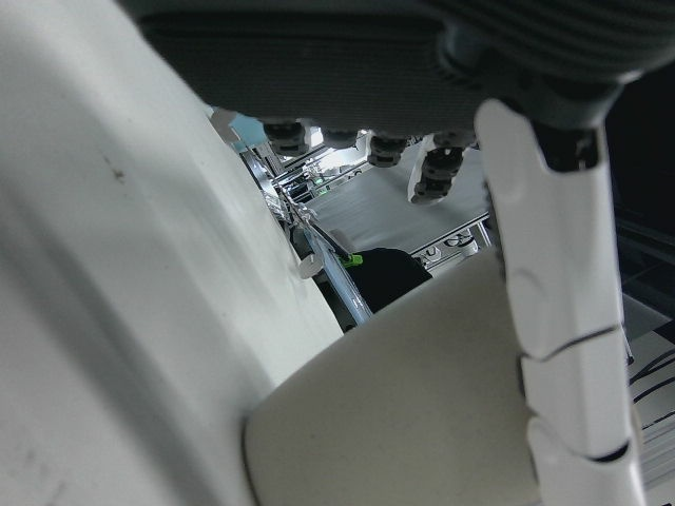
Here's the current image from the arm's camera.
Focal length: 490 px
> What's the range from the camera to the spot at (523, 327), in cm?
About 8.7 cm.
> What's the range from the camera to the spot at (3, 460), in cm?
About 7.6 cm.
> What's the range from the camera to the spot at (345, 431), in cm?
About 13.9 cm.
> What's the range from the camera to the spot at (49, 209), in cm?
About 12.3 cm.
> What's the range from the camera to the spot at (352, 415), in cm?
About 13.8 cm.
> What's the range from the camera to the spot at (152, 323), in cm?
About 14.4 cm.
